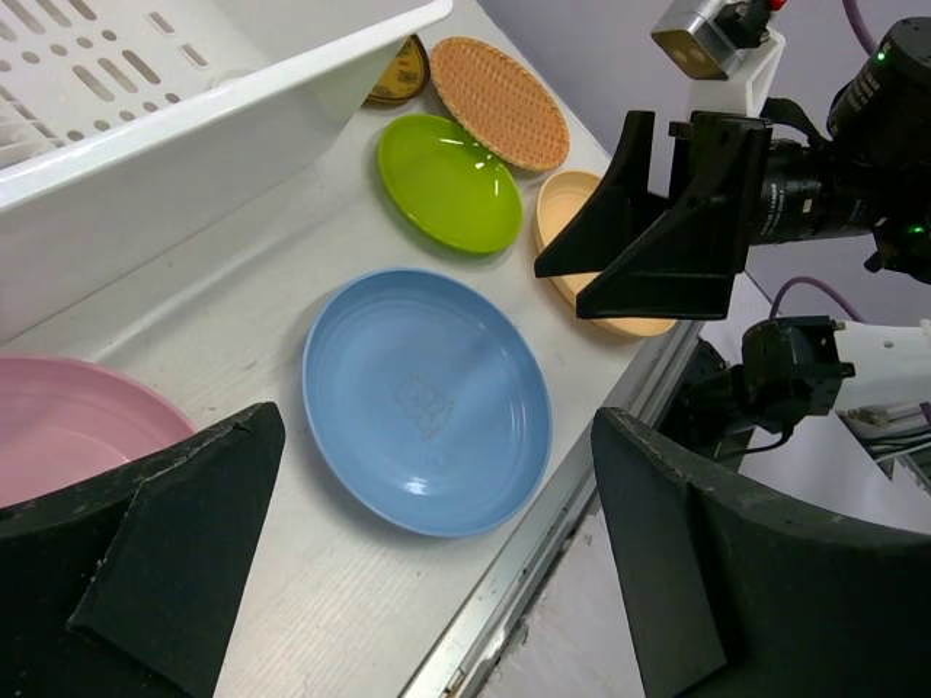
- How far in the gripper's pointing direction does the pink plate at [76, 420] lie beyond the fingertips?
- 0.082 m.
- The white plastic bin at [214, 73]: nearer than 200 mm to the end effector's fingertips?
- No.
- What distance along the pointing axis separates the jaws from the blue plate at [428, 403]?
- 0.161 m.
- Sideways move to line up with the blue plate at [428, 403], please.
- Left 0.015 m.
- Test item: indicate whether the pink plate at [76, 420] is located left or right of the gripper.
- Left.
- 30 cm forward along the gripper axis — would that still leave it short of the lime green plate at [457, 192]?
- Yes.
